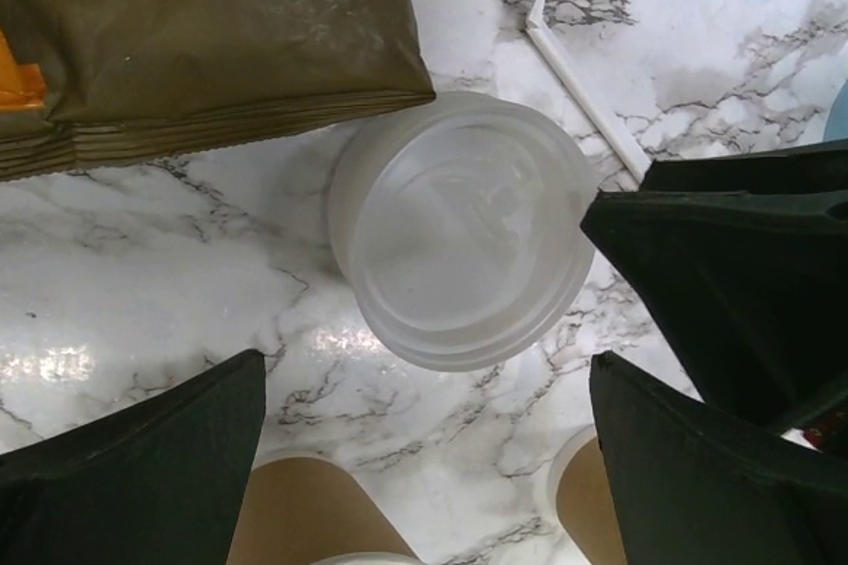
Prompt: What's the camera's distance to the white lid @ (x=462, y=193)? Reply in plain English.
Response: The white lid @ (x=462, y=193) has a depth from the camera of 194 mm.

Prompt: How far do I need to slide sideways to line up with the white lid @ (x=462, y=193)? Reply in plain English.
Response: Compared with the fingertips, the white lid @ (x=462, y=193) sits off to the side by 10 mm to the right.

